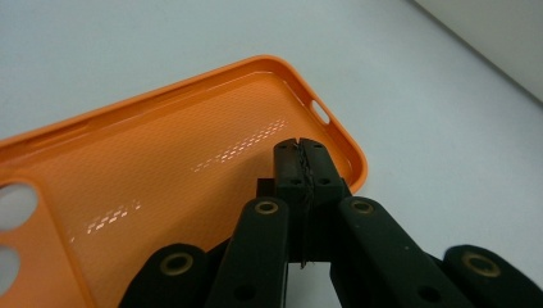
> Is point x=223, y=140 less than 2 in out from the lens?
No.
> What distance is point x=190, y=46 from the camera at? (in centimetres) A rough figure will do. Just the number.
14
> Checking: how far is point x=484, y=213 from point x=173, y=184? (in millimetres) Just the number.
132
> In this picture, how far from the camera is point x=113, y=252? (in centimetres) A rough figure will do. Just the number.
8
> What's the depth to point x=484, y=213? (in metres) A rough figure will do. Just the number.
0.12
